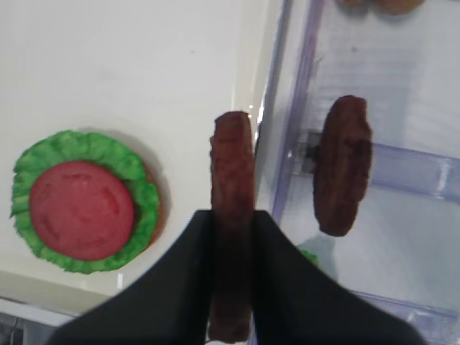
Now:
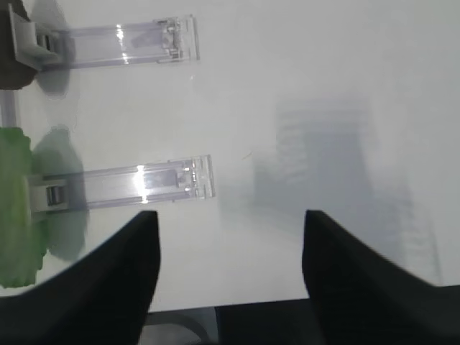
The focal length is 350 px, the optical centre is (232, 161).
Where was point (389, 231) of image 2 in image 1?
out of view
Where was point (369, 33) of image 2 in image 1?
out of view
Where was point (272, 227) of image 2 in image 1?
out of view
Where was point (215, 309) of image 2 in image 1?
out of view
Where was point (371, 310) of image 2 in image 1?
on the gripper
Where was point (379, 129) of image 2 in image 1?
out of view
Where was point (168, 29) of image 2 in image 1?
out of view
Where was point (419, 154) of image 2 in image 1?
out of view
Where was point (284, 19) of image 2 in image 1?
out of view
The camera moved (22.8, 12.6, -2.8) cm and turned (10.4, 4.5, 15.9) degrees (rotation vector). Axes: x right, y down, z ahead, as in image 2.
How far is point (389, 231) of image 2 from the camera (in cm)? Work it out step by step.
Same point in image 1: out of view, so can't triangulate
Depth by eye ≈ 31.5 cm
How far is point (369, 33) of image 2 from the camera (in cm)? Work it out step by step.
Same point in image 1: out of view, so can't triangulate
Depth by eye ≈ 31.3 cm
